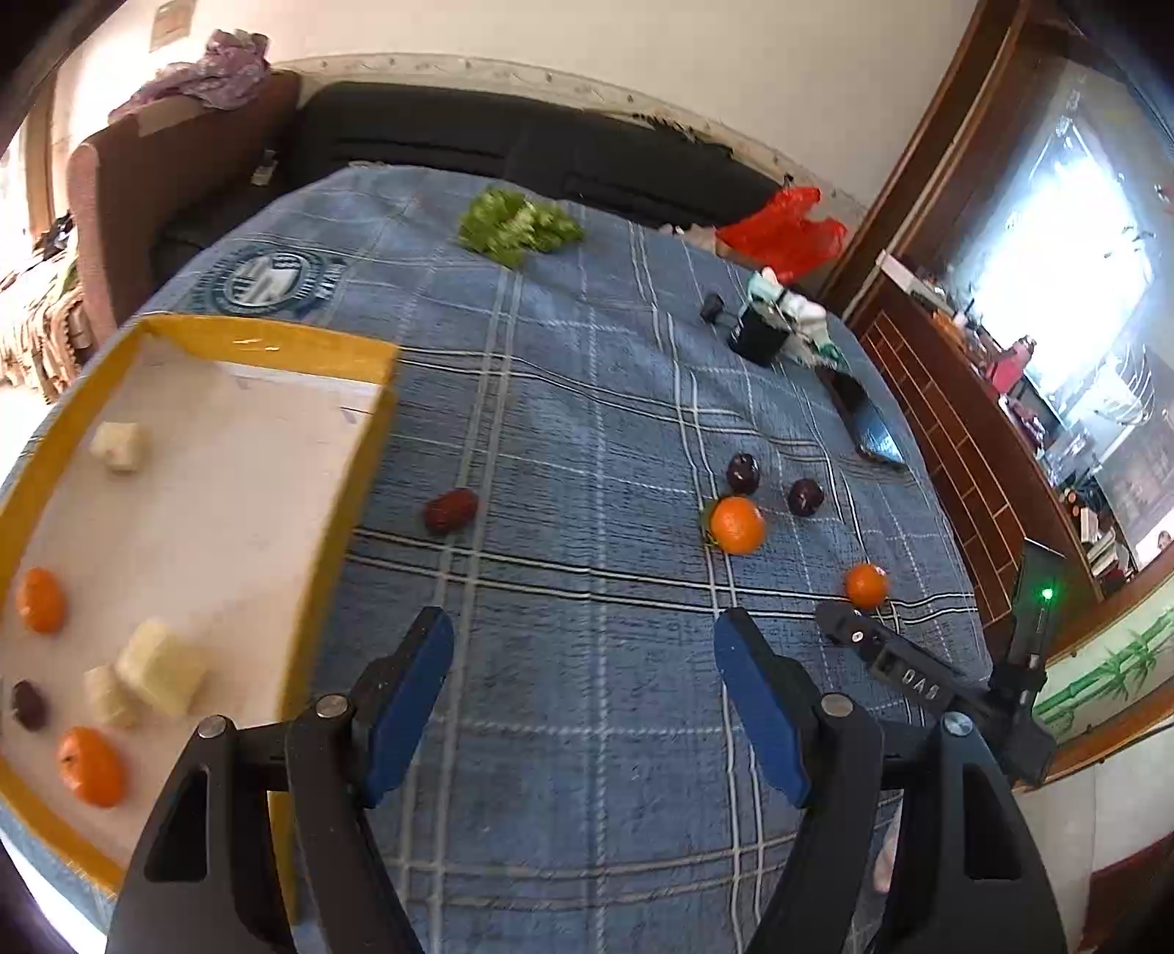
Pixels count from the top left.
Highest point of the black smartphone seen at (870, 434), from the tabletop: 2.0cm.
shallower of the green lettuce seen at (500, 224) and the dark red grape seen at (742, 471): The dark red grape.
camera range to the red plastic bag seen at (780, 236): 99.2cm.
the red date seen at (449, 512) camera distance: 22.1cm.
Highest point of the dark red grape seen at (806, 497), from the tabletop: 2.2cm.
